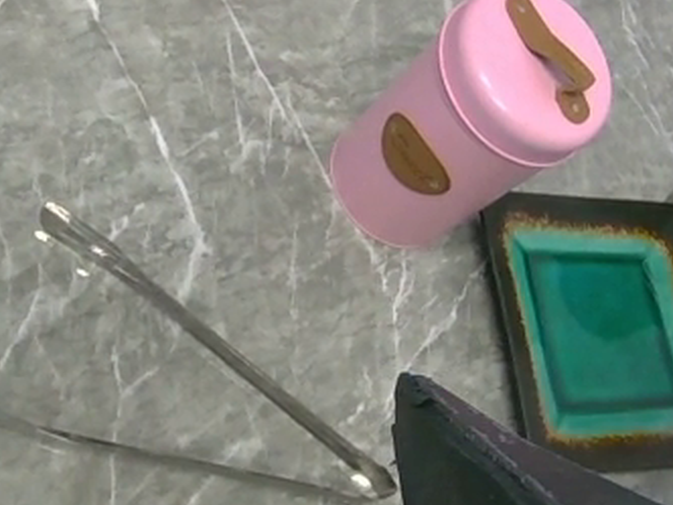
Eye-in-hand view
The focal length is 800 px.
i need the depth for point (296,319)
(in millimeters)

approximately 525 mm

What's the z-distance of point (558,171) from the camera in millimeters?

approximately 688 mm

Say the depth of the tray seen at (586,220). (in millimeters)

approximately 653 mm

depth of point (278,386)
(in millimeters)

approximately 498 mm

